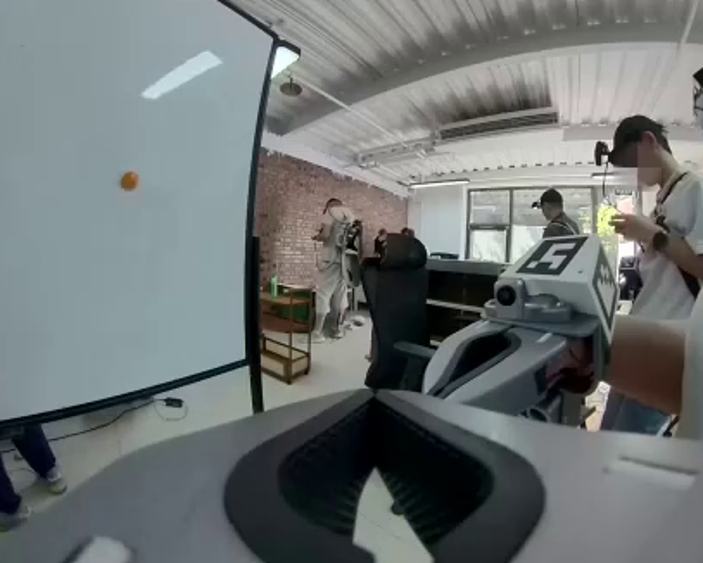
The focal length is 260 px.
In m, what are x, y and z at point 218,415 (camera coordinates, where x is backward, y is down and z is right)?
(-1.761, 1.012, -1.002)

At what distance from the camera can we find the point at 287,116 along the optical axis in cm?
316.1

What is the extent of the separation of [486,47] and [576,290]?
2.537 m

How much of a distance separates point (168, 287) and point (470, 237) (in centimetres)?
492.2

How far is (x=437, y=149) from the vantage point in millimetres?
3047

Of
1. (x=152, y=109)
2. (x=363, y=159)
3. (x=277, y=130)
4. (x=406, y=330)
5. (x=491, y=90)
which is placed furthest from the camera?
(x=363, y=159)

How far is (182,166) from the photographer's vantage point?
462 millimetres

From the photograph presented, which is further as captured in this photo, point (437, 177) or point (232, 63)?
point (437, 177)

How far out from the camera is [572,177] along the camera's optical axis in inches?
132.54

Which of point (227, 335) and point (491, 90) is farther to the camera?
point (491, 90)

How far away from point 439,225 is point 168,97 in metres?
4.712

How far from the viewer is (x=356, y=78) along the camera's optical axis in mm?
2294

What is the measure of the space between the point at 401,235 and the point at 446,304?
1.042m

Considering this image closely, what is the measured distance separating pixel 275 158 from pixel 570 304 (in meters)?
3.889

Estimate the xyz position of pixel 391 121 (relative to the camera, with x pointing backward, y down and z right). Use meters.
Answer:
(-3.139, -2.172, 0.521)

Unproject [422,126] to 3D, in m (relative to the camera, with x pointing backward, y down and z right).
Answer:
(-3.183, -2.152, 0.969)

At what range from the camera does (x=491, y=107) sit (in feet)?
7.962

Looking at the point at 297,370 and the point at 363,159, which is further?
the point at 363,159

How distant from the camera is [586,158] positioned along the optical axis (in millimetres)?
2937

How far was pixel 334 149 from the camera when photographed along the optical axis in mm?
4012

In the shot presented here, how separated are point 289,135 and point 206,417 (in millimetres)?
3509

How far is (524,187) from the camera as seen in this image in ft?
12.811

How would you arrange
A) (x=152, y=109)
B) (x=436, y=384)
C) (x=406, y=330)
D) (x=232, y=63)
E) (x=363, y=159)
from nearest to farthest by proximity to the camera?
(x=436, y=384), (x=152, y=109), (x=232, y=63), (x=406, y=330), (x=363, y=159)
